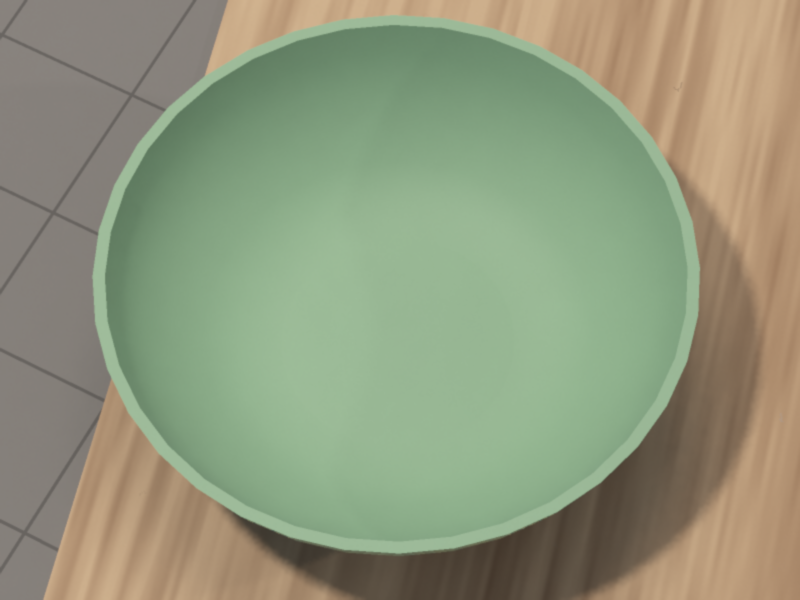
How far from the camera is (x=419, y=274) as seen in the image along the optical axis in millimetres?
802

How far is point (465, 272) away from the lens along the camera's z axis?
2.630 ft

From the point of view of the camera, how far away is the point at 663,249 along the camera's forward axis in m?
0.773

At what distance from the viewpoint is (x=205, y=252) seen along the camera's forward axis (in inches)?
31.26

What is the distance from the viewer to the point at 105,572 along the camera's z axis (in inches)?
30.26

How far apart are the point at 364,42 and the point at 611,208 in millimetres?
77

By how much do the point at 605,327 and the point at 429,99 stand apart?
0.077m

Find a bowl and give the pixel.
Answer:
(396, 284)

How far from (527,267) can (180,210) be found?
0.300 feet

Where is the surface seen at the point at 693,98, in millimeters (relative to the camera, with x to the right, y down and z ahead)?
(79, -54, 830)

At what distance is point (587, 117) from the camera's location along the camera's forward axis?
78.8cm

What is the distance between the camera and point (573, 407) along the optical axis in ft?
2.548

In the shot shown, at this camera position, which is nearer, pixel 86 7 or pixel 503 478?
pixel 503 478

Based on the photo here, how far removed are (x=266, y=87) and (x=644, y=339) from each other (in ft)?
0.387

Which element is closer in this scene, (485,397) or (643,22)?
(485,397)

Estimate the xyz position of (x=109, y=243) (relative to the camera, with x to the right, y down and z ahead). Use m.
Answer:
(-0.072, -0.014, 0.764)

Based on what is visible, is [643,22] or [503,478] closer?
[503,478]

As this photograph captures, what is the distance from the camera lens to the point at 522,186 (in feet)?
2.636
